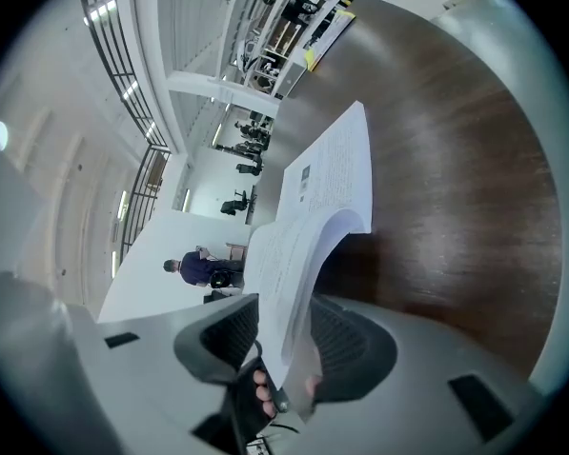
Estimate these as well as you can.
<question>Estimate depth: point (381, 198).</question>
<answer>0.13 meters</answer>
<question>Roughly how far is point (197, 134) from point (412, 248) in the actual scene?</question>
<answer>5.69 meters</answer>
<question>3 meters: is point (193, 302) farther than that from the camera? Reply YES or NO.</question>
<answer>NO</answer>
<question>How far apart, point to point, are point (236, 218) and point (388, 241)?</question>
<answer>4.89 meters</answer>
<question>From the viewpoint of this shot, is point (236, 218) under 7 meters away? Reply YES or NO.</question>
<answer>YES</answer>
